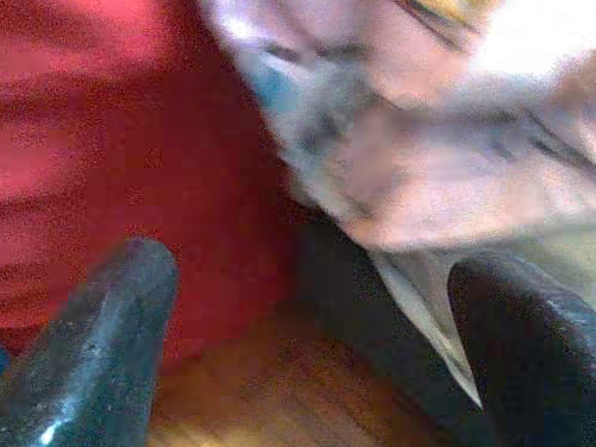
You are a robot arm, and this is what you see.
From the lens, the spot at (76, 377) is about 0.06 meters away.
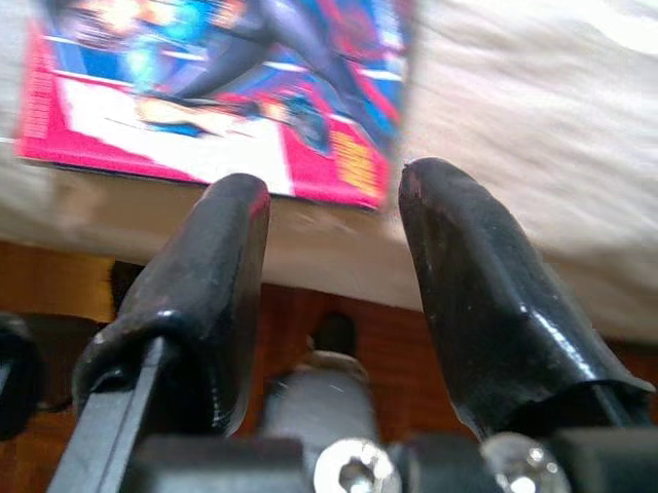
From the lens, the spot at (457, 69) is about 0.23 meters away.
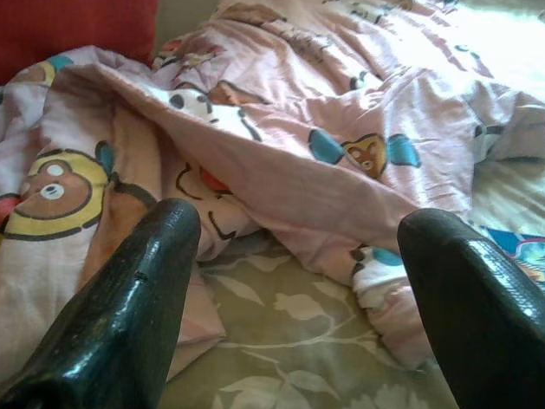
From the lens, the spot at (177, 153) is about 0.30 meters away.
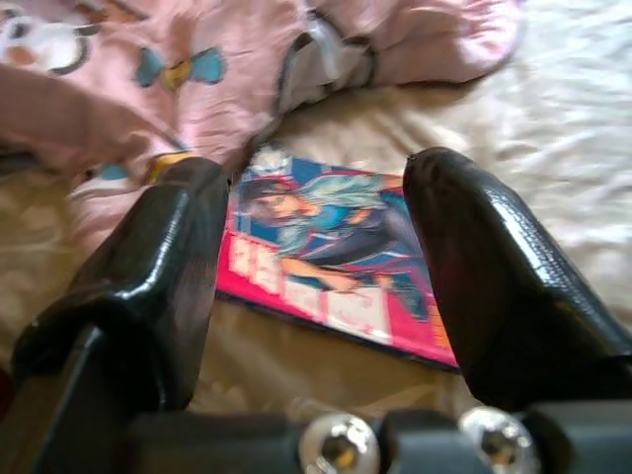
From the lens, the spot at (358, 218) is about 0.32 meters away.
